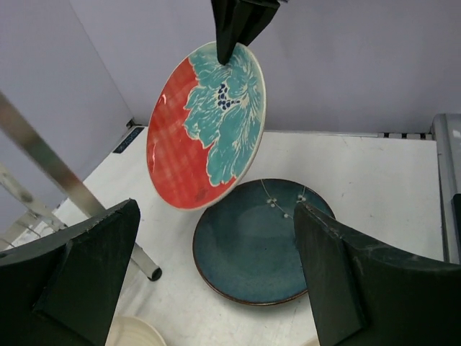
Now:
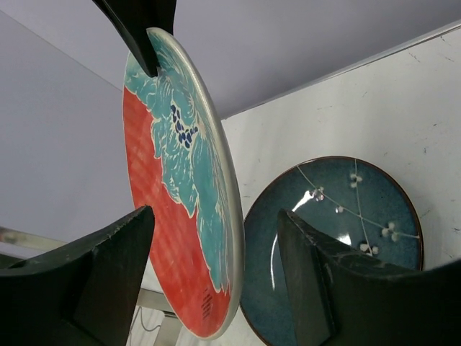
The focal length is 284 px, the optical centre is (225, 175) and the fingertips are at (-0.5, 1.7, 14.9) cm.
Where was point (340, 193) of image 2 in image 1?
[287, 205]
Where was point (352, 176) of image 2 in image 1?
[299, 196]
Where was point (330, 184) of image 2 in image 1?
[282, 198]
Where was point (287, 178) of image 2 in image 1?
[251, 186]
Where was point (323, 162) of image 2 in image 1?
[281, 182]
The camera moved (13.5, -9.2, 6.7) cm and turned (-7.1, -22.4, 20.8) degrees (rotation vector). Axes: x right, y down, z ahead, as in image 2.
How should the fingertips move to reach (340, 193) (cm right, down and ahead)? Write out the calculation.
In image 1: (287, 205)
Lens distortion: small
Corrected for the turn = (287, 205) rotated by (7.1, 22.4, -20.8) degrees = (421, 121)
Parallax in x = 421 - 340 = 81 px
Pixels from centre = 421 - 225 = 196 px
Depth = (focal length * move right - pixels from centre * move ahead) / parallax = (284 * 13.5 - 196 * 6.7) / 81 = (3834 - 1313.2) / 81 = 2520.8 / 81 = 31.1 cm
Right of the camera = (x - centre x) * depth / focal length = (340 - 225) * 31.1 / 284 = 12.6 cm
Down from the camera = (y - centre y) * depth / focal length = (193 - 175) * 31.1 / 284 = 2.0 cm
From the fingertips = (right, down, depth) - fingertips = (12.6, 2.0, 31.1) - (-0.5, 1.7, 14.9) = (13.1, 0.3, 16.2) cm
Would closing now pinch that exact spot? no
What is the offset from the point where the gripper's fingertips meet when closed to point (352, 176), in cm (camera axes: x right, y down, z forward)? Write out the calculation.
In image 1: (299, 196)
Lens distortion: small
Corrected for the turn = (299, 196) rotated by (7.1, 22.4, -20.8) degrees = (434, 105)
Parallax in x = 434 - 352 = 82 px
Pixels from centre = 434 - 225 = 209 px
Depth = (focal length * move right - pixels from centre * move ahead) / parallax = (284 * 13.5 - 209 * 6.7) / 82 = (3834 - 1400.3) / 82 = 2433.7 / 82 = 29.7 cm
Right of the camera ~ 13.4 cm
Down from the camera ~ 0.0 cm
From the fingertips = (right, down, depth) - fingertips = (13.4, 0.0, 29.7) - (-0.5, 1.7, 14.9) = (13.9, -1.7, 14.8) cm
Would closing now pinch that exact spot? no
